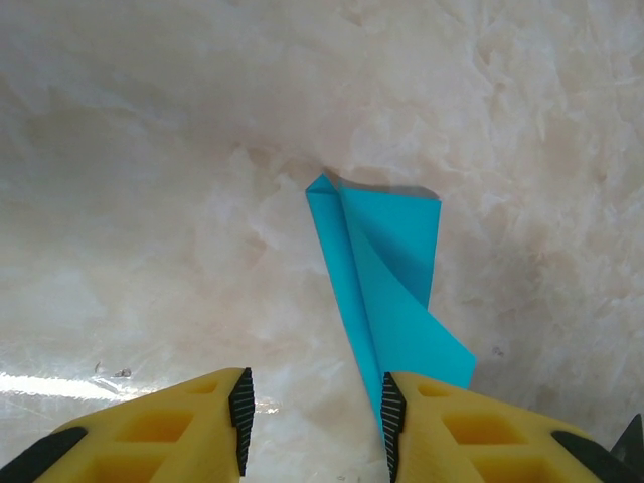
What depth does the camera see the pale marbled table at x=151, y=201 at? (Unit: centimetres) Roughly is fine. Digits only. 15
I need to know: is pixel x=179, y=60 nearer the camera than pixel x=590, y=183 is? yes
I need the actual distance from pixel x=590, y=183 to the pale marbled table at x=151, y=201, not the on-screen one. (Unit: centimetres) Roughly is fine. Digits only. 30
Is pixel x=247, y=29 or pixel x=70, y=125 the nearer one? pixel x=70, y=125
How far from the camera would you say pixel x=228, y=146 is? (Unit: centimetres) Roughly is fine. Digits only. 16
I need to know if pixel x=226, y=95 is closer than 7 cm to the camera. no
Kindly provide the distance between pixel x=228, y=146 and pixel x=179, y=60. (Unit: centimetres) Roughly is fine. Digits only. 4
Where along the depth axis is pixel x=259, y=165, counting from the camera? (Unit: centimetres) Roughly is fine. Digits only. 17
